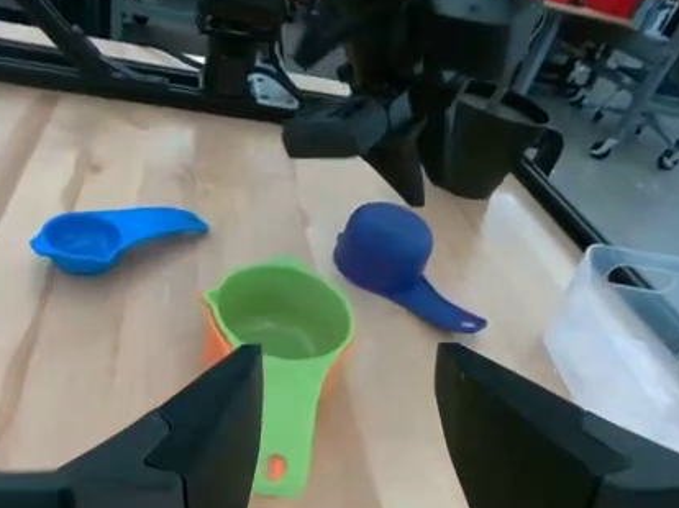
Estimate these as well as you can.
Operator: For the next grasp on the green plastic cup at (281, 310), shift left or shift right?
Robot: left
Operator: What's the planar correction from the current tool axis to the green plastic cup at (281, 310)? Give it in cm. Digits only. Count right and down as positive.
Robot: [-2.0, 7.7]
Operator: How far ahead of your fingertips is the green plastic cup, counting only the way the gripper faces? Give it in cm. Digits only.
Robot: 19.5
